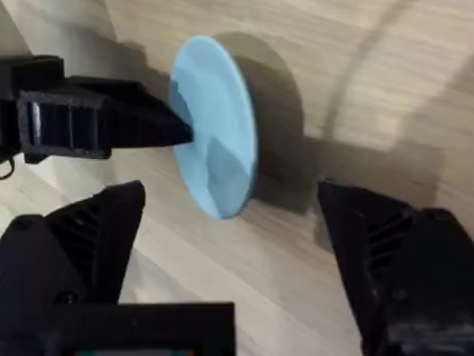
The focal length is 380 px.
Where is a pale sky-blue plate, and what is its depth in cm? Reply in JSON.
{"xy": [210, 101], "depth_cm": 23.9}
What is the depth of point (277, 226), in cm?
26.5
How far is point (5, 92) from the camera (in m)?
0.217
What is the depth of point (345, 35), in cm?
20.7
